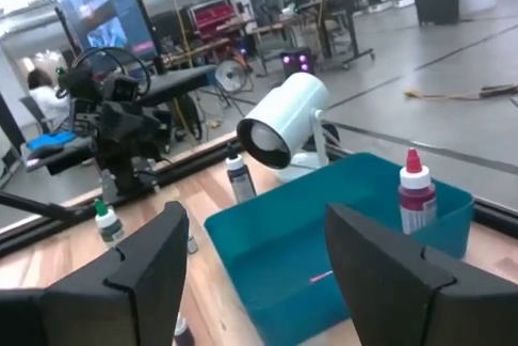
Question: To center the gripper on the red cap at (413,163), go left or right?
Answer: right

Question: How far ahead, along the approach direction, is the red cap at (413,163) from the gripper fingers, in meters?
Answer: 0.231

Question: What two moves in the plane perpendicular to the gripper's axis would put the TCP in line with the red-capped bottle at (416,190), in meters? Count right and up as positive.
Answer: [0.186, -0.101]

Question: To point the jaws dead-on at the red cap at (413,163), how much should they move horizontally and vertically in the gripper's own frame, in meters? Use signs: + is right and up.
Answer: [0.182, -0.075]

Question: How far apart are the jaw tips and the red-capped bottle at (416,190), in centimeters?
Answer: 30.6

